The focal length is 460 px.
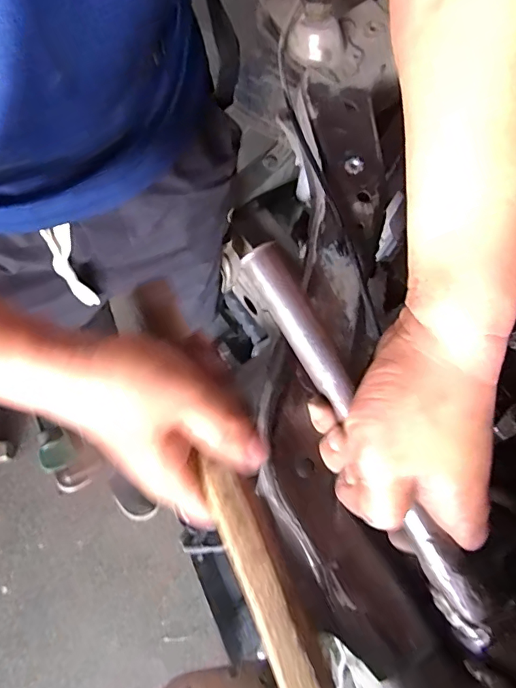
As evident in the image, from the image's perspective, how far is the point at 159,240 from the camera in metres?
0.528

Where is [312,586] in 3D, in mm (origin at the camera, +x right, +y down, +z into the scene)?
(34, 150, 287)

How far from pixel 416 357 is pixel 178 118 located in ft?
1.092

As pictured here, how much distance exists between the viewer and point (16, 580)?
40.70 inches

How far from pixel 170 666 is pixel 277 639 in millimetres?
953

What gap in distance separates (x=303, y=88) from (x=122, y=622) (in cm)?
109.6

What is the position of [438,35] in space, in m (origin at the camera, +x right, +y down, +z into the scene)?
(0.079, -0.135, 0.203)

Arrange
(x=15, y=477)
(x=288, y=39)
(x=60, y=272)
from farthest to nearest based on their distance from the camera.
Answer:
(x=15, y=477) → (x=60, y=272) → (x=288, y=39)

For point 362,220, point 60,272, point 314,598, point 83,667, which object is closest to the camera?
point 314,598

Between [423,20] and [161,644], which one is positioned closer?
[423,20]

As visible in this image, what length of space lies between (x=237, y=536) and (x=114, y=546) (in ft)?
3.120

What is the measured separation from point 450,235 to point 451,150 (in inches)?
1.48

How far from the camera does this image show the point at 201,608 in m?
1.050

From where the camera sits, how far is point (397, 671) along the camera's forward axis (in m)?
0.252

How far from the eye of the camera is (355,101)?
1.362ft

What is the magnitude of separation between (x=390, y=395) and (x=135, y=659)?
1073mm

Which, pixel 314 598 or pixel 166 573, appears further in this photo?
pixel 166 573

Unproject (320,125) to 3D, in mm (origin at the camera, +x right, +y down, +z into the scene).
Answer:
(53, -187, 397)

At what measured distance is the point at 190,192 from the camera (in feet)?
1.611

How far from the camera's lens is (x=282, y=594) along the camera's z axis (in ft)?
0.813

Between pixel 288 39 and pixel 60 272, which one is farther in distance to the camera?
pixel 60 272

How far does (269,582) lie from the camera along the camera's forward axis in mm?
250

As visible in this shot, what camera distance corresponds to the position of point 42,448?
1085mm
